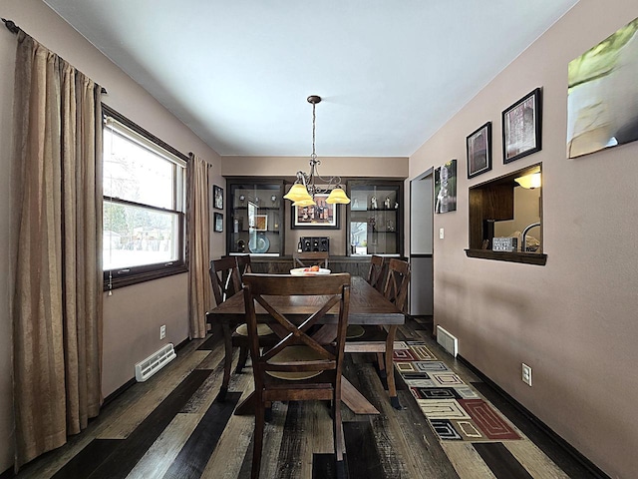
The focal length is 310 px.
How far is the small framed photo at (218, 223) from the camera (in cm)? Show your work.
Edges: (218, 212), (218, 232)
Real size ≈ 29.9 cm
Size in the image = 232 - 212 = 20 px
Distance = focal length × real size / size in the image = 310 × 29.9 / 20 = 463.4 cm
